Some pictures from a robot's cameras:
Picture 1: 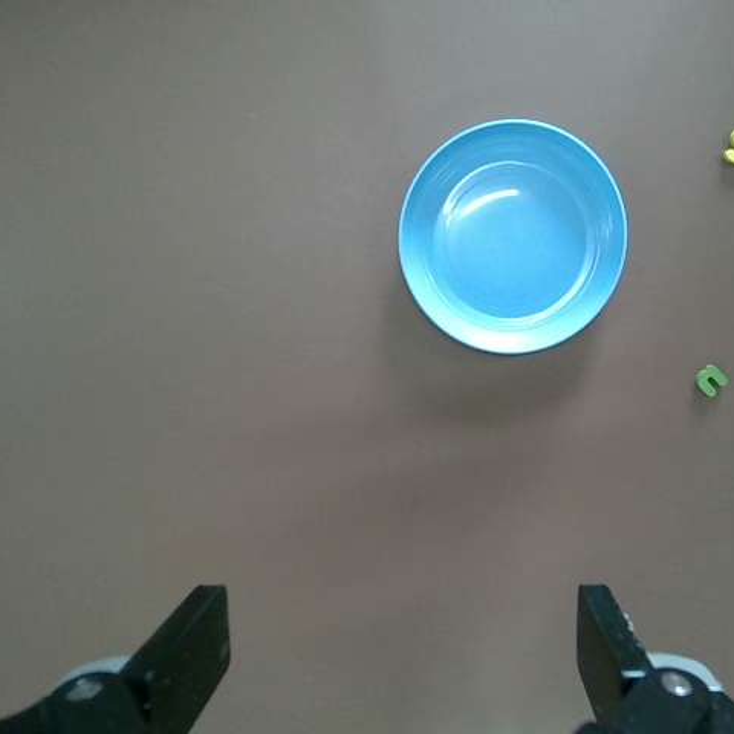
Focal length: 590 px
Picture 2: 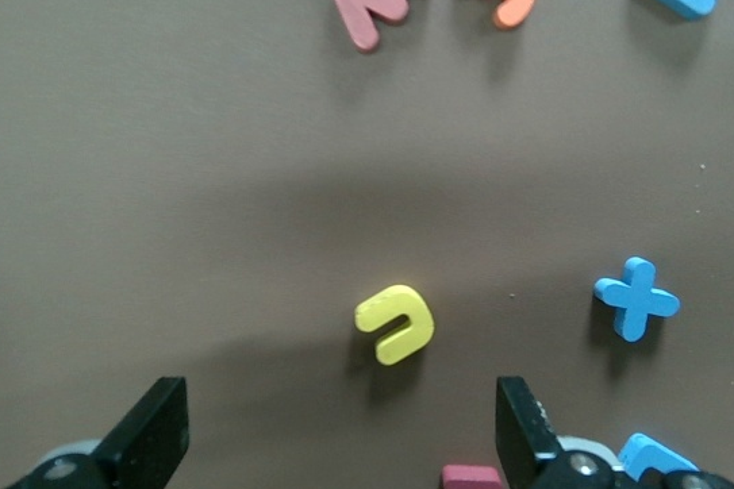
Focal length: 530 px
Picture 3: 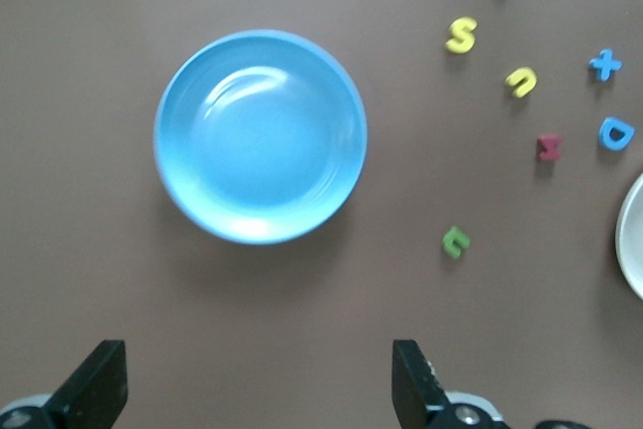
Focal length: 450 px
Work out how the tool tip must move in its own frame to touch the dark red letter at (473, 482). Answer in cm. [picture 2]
4.7 centimetres right, 4.9 centimetres down, 2.5 centimetres forward
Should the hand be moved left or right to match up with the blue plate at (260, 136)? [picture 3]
Left
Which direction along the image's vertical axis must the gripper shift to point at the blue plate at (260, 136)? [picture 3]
Up
